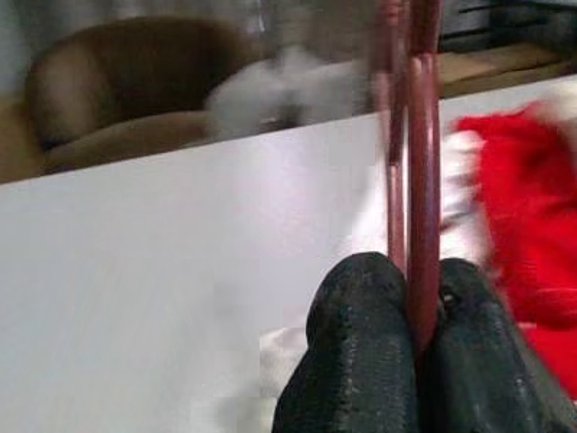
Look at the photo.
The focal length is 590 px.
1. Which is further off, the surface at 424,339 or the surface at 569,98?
the surface at 569,98
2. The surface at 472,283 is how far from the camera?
3.0 in
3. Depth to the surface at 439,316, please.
2.9 in
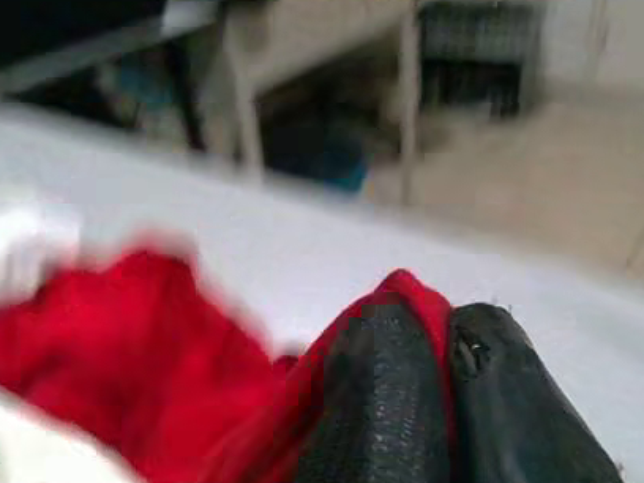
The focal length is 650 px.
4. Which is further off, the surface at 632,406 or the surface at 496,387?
the surface at 632,406
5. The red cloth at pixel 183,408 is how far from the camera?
10.0 in
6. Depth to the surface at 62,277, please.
12.3 in
